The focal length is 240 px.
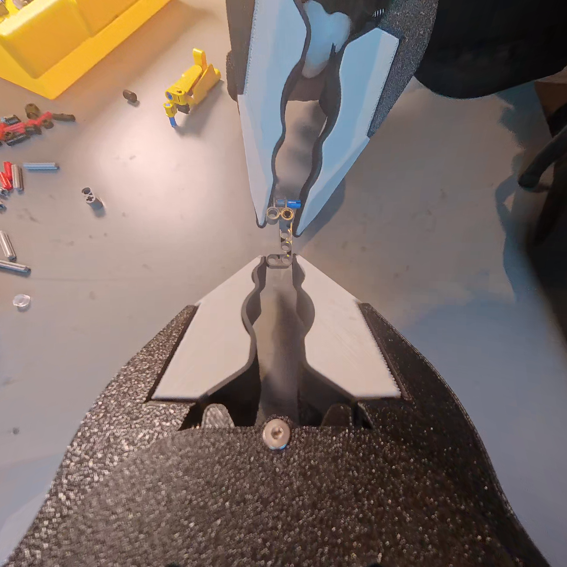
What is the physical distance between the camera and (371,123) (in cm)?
12.3

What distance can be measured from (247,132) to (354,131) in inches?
2.17

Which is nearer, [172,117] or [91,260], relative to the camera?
[91,260]

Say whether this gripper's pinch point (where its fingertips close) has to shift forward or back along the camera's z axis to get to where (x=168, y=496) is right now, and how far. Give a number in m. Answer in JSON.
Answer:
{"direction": "back", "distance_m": 0.110}

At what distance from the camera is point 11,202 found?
179 millimetres

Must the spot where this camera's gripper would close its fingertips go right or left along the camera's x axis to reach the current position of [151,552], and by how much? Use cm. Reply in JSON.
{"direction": "left", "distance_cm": 2.1}

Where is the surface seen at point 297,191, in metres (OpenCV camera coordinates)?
(0.011, -0.073, 0.190)

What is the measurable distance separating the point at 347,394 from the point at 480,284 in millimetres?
163

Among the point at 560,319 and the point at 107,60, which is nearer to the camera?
the point at 560,319

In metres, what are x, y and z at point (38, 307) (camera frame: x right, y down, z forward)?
(-0.160, 0.016, 0.155)

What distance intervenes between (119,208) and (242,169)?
3.89 inches

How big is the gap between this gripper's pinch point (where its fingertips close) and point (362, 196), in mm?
91

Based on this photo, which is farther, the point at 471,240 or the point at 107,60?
the point at 107,60

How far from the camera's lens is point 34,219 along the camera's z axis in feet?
0.574

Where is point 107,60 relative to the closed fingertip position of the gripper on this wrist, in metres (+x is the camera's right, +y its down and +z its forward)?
(-0.171, -0.202, 0.078)

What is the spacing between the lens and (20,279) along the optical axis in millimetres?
161

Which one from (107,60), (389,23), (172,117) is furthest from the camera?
(107,60)

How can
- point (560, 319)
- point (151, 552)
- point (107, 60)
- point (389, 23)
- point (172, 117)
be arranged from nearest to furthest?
point (151, 552) → point (389, 23) → point (560, 319) → point (172, 117) → point (107, 60)

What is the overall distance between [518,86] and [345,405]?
1.165 ft

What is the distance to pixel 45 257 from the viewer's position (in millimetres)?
166

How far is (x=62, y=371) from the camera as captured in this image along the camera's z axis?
5.65 inches

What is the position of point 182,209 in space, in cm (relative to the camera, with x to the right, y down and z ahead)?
(-7.7, -5.6, 18.2)

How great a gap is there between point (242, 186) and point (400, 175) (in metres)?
0.130

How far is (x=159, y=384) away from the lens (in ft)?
0.217

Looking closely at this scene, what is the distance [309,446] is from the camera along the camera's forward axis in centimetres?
5.0

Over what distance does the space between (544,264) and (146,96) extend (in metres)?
0.346

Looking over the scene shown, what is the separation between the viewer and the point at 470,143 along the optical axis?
21.0 centimetres
